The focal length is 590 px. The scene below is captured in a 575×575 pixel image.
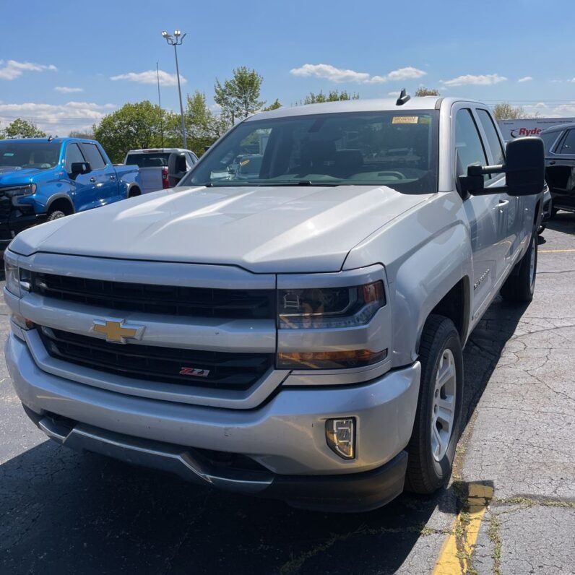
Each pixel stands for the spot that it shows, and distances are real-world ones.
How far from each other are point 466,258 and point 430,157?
0.65 metres

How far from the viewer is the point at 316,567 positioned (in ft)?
7.90

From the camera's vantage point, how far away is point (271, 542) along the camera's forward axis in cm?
258

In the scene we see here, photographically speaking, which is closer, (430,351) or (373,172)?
(430,351)

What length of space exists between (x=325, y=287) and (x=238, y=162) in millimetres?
2178

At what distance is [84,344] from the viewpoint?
2.48 m

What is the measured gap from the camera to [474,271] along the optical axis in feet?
10.9

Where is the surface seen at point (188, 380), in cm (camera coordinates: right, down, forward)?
(-38, 35, 226)

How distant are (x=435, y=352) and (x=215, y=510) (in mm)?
1289

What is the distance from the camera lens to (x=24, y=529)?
2.73m

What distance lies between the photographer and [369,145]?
11.7 ft

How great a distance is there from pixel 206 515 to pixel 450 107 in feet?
9.05

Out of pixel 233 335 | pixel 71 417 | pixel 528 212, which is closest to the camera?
pixel 233 335

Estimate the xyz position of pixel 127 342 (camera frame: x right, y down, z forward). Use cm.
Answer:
(-61, 21, 226)

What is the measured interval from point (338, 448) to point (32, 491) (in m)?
1.81

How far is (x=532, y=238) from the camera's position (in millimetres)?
5914

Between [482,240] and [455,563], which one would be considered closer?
[455,563]

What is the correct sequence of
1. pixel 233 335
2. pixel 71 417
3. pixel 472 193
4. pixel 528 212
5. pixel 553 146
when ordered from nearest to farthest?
pixel 233 335 < pixel 71 417 < pixel 472 193 < pixel 528 212 < pixel 553 146

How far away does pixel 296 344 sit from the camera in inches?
80.8

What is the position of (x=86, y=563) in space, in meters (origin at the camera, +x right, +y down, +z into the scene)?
(-0.84, 1.15, 2.48)

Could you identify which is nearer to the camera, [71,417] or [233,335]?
[233,335]

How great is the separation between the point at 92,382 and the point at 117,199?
9121 millimetres

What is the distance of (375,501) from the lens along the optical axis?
2.25 m
